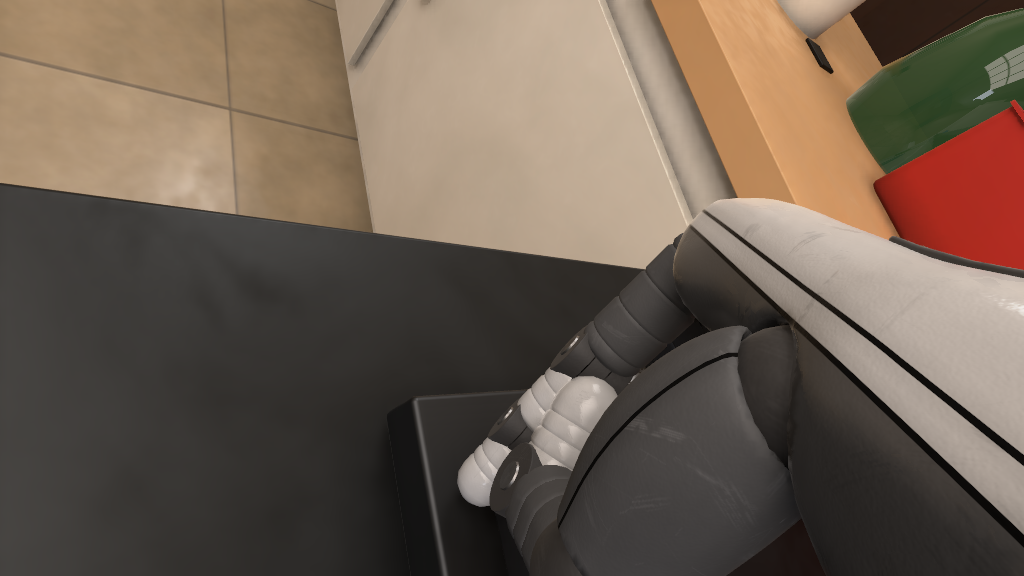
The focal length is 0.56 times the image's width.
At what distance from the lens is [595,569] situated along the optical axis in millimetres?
90

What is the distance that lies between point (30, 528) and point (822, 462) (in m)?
0.15

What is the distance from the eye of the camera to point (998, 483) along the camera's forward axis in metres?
0.05

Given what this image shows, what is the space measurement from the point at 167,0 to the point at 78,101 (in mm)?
372

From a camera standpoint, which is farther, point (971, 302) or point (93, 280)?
point (93, 280)

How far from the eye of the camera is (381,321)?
0.19 metres

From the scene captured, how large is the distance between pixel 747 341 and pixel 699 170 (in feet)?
2.10

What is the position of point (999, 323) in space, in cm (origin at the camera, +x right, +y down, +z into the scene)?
(4.9, 0.4, 5.9)

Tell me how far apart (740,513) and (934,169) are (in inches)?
31.35

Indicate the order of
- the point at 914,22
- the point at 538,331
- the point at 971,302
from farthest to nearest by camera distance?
the point at 914,22, the point at 538,331, the point at 971,302

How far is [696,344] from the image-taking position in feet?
0.29

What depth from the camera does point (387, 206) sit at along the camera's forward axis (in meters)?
1.23

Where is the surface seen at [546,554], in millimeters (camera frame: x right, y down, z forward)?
(6, 45, 100)

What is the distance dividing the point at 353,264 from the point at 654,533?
0.460ft

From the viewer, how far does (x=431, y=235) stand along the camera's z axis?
1083 mm

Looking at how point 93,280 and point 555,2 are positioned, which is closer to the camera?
point 93,280

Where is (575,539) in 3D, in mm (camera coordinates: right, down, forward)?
(10, 40, 92)

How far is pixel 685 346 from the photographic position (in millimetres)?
90

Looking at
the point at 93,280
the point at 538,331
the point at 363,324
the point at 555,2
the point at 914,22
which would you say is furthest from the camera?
the point at 914,22

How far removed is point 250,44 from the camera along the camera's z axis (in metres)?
1.41

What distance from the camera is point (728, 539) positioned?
8.1cm

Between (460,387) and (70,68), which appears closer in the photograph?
(460,387)

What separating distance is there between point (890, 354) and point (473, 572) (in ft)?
0.41
